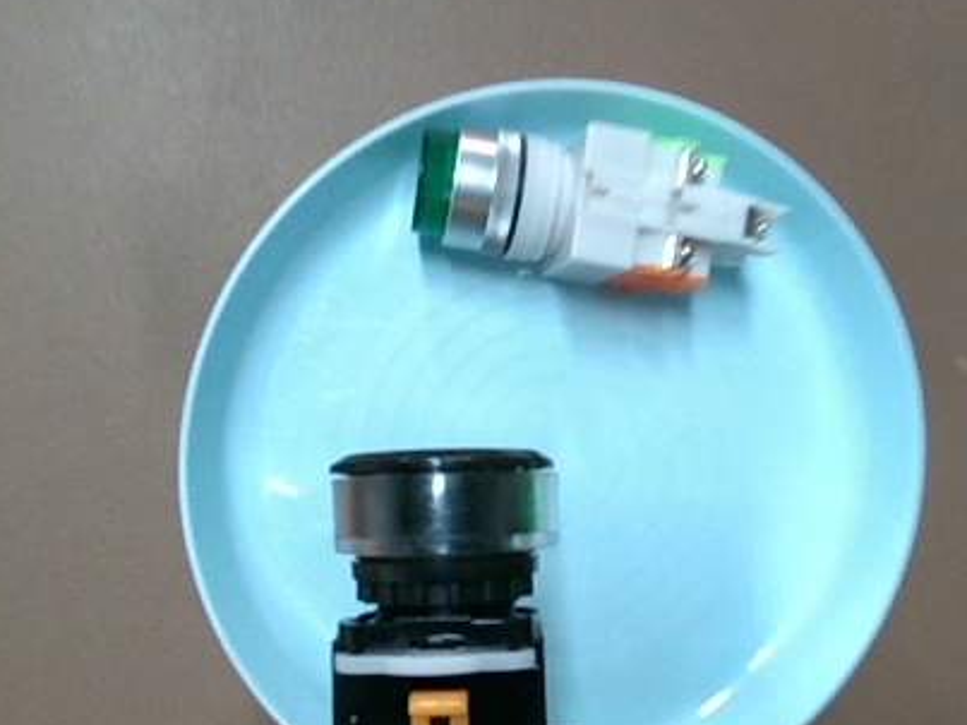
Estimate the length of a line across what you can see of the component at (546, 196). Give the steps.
Actual size ≈ 7.9 cm
Opposite edges: (419, 178), (769, 228)
Size in pixels = sqrt((769 - 419)^2 + (228 - 178)^2) = 354 px
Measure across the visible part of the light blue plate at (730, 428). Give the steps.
Actual size ≈ 18.1 cm
Opposite edges: (201, 355), (914, 520)
Size in pixels = sqrt((914 - 201)^2 + (520 - 355)^2) = 732 px
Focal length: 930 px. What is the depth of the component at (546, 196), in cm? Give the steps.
Depth = focal length * actual size / size in pixels = 930 * 7.9 / 354 = 20.8 cm
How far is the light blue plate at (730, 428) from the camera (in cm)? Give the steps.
Depth = focal length * actual size / size in pixels = 930 * 18.1 / 732 = 23.0 cm
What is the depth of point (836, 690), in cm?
24.2
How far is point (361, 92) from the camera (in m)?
0.221
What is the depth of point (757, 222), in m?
0.208
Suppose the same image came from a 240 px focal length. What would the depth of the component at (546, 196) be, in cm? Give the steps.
Depth = focal length * actual size / size in pixels = 240 * 7.9 / 354 = 5.4 cm
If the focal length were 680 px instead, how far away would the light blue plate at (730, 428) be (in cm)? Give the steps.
Depth = focal length * actual size / size in pixels = 680 * 18.1 / 732 = 16.8 cm
